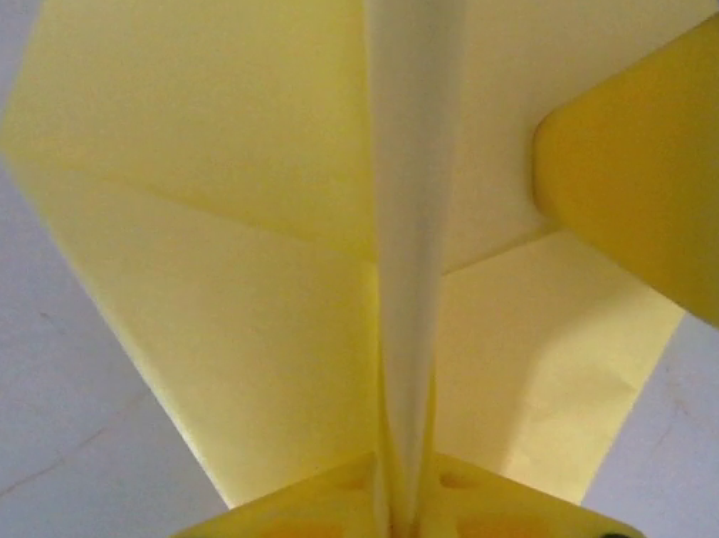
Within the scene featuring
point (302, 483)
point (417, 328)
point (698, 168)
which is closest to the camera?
point (698, 168)

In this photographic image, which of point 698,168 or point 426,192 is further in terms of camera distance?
point 426,192

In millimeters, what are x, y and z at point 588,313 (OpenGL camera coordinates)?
(44, -9, -105)

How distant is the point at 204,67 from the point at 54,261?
0.036 meters

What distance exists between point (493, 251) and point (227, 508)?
0.065 metres

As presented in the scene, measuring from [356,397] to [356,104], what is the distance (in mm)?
50

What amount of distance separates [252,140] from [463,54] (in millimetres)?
37

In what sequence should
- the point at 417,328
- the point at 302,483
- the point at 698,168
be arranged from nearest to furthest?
the point at 698,168 < the point at 302,483 < the point at 417,328

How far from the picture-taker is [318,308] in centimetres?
9.5

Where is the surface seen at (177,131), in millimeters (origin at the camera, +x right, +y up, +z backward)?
(-27, 21, -85)

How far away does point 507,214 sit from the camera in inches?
3.87

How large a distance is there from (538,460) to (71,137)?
0.326 feet

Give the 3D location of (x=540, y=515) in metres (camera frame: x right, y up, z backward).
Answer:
(0.022, -0.031, -0.068)

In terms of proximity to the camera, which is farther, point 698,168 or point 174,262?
point 174,262

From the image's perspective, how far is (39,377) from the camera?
88 mm

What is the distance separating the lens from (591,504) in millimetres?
114

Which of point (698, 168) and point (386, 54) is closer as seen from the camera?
point (698, 168)

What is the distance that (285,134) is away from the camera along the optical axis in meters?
0.089

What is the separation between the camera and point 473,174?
96mm

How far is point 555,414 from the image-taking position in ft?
0.354

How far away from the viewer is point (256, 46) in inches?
3.36

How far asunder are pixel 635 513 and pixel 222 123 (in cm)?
11.5

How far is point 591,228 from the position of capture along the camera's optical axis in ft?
0.253
